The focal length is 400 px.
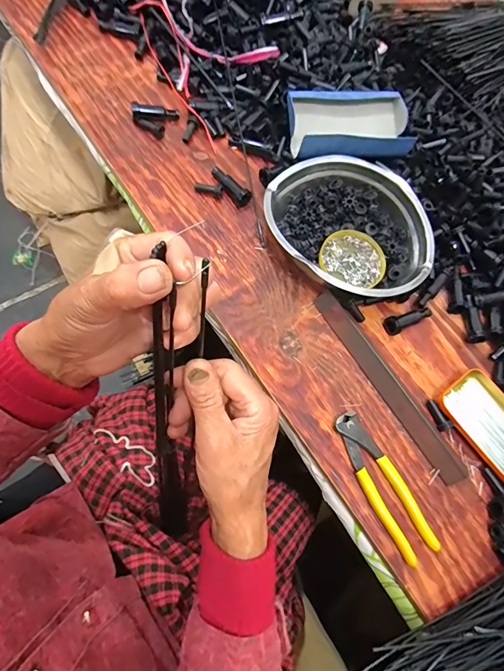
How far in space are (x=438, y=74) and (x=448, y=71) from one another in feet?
0.047

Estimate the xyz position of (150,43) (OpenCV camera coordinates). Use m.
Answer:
(-0.163, -0.467, 0.638)

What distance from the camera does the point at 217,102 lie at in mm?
608

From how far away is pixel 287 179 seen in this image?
1.726ft

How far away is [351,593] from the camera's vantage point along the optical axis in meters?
1.065

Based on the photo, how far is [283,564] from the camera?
1.945 feet

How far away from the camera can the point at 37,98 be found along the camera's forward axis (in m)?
0.833

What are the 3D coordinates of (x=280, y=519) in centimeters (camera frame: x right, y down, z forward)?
(4.5, 28.6, 61.9)

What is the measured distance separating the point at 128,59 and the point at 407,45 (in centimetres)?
45.9

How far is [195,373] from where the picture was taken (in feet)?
0.893

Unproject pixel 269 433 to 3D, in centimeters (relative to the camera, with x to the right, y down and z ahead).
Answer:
(1.3, 7.1, 28.8)

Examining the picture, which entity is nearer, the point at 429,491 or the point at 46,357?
the point at 46,357

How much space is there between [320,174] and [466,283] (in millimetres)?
255

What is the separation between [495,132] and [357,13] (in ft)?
1.102

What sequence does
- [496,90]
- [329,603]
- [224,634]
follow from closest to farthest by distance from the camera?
[224,634]
[496,90]
[329,603]

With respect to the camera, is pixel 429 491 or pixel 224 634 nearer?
pixel 224 634

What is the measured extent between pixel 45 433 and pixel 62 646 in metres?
0.143

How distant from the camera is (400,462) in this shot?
0.461m

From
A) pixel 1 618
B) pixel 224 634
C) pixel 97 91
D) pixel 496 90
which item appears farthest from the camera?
pixel 496 90

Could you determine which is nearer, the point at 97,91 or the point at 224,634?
the point at 224,634

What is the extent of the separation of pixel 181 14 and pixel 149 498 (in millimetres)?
736

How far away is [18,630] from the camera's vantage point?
0.746ft

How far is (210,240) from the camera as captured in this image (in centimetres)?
53.0
